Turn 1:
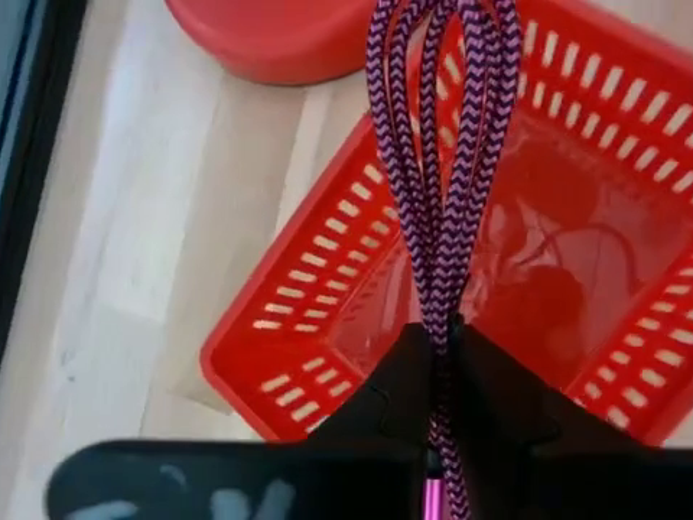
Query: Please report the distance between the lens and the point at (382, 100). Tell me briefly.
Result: Roughly 9.3 cm.
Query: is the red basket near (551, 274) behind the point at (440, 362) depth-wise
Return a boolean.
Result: True
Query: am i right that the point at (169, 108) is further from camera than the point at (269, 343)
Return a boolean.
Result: True
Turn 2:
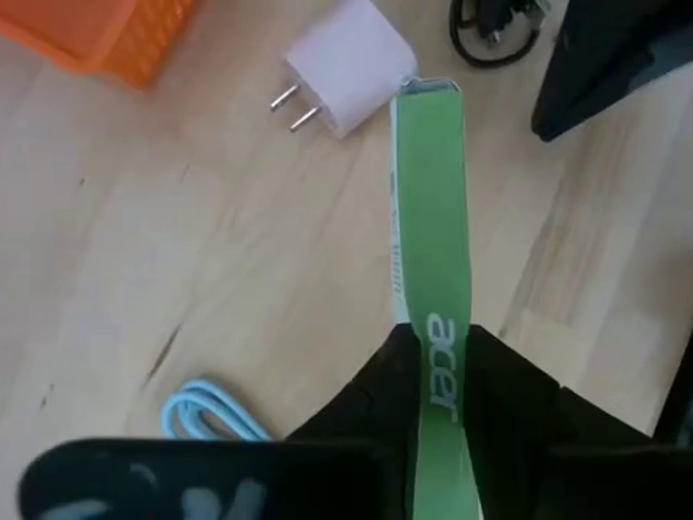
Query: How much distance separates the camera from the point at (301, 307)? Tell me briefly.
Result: Somewhere near 21.0 cm.
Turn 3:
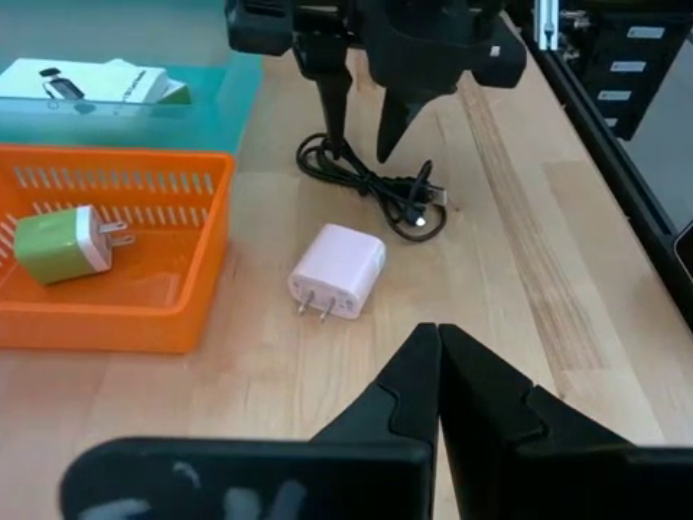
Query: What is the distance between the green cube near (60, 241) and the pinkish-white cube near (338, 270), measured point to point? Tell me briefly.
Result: Roughly 15.2 cm in a straight line.
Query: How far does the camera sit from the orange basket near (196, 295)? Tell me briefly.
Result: Looks like 22.8 cm.
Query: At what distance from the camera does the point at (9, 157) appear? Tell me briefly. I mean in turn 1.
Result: Close to 24.8 cm.
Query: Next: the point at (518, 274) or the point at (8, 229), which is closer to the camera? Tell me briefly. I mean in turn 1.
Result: Pretty sure it's the point at (518, 274).
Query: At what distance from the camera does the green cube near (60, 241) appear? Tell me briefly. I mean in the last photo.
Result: Looks like 26.3 cm.
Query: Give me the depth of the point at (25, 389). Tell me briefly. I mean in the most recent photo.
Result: I'd say 24.2 cm.
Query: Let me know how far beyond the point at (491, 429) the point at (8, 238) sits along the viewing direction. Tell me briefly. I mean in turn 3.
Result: About 23.3 cm.
